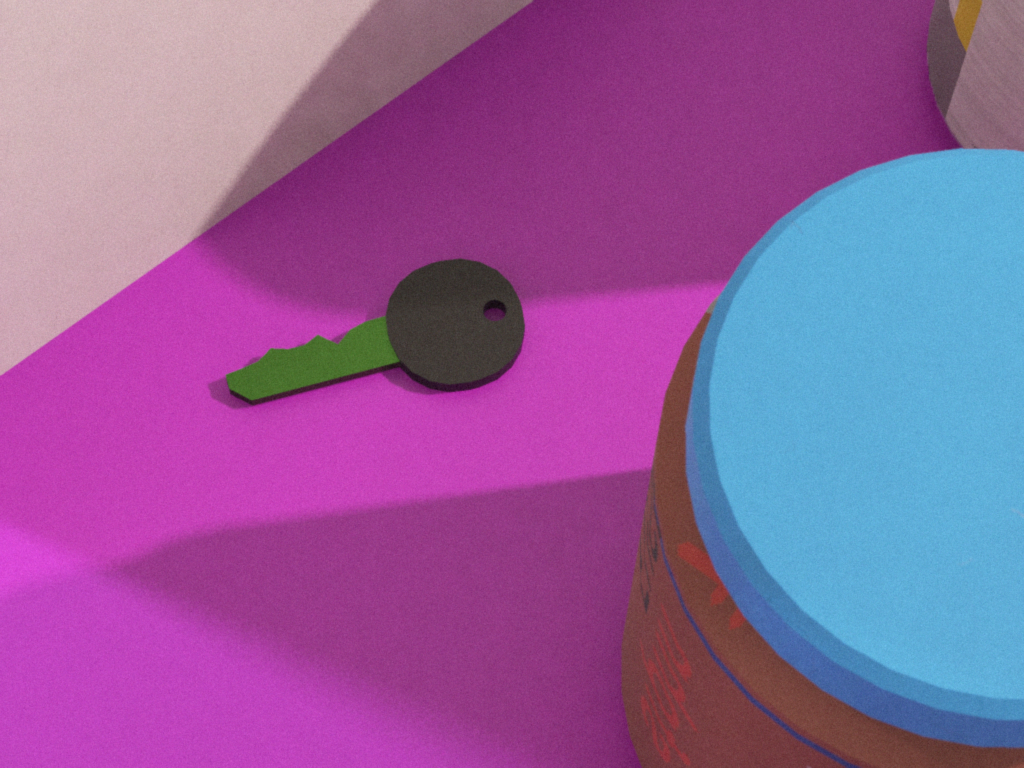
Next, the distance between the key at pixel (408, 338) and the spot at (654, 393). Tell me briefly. roughly 4.2 cm
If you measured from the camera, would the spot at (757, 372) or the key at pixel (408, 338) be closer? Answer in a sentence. That's the spot at (757, 372).
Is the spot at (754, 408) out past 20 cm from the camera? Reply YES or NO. YES
